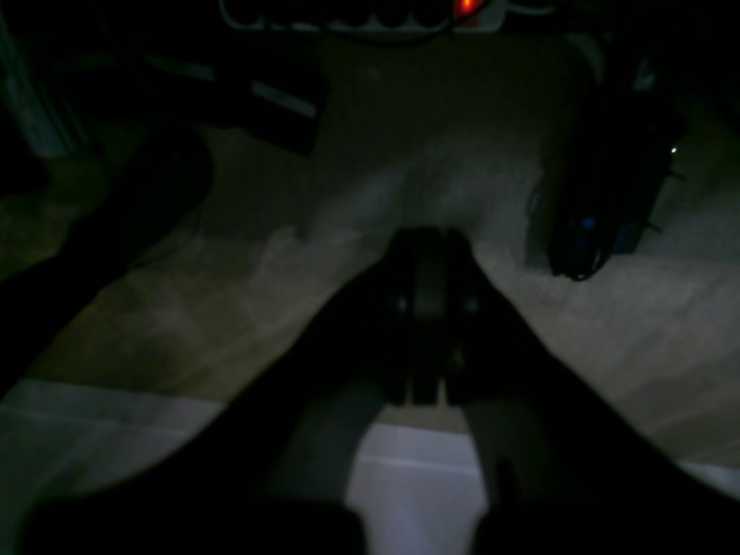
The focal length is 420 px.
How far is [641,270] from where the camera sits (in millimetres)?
679

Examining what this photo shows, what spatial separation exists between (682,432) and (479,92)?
3.022 feet

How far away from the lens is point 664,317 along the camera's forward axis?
72.4 cm

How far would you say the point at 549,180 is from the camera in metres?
0.618

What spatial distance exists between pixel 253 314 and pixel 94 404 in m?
0.521

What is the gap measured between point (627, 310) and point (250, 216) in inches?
27.96

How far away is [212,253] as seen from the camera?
84.5cm

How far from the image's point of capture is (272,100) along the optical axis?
587mm

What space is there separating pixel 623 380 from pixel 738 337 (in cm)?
22.7

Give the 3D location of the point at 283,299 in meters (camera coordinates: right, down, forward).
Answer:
(-0.174, 0.045, 0.886)

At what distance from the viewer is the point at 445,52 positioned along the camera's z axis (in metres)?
0.546

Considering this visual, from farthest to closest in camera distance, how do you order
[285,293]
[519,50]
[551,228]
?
1. [285,293]
2. [551,228]
3. [519,50]

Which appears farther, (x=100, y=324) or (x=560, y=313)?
(x=100, y=324)

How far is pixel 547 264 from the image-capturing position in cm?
70.6

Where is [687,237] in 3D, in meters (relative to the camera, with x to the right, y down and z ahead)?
(0.517, -0.066, 0.626)

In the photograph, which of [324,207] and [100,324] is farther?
[100,324]

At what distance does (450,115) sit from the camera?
0.592 meters

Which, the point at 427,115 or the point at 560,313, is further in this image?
the point at 560,313

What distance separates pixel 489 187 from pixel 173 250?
61.3 centimetres

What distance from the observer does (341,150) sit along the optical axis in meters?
0.660

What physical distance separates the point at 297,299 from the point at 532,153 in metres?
0.528

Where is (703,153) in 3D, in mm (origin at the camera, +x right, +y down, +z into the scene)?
(480, -180, 549)

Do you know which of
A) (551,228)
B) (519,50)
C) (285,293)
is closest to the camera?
(519,50)
